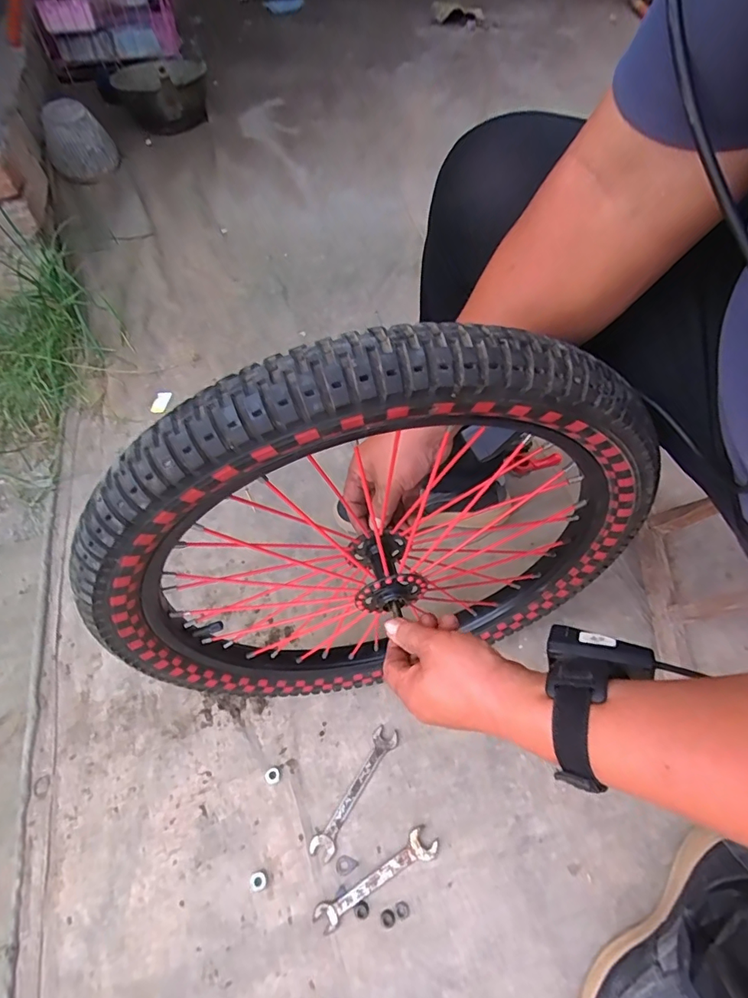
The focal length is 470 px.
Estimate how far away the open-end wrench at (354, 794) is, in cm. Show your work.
Edges: (388, 729), (315, 856)
True size across the line of sight ≈ 17.7 cm
Size in the image = √((388 − 315)² + (856 − 729)²) = 146 px
Depth = focal length × true size / size in the image = 470 × 17.7 / 146 = 57.0 cm
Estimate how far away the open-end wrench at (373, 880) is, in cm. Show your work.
Edges: (324, 929), (437, 839)
True size across the line of sight ≈ 16.1 cm
Size in the image = √((437 − 324)² + (929 − 839)²) = 144 px
Depth = focal length × true size / size in the image = 470 × 16.1 / 144 = 52.5 cm
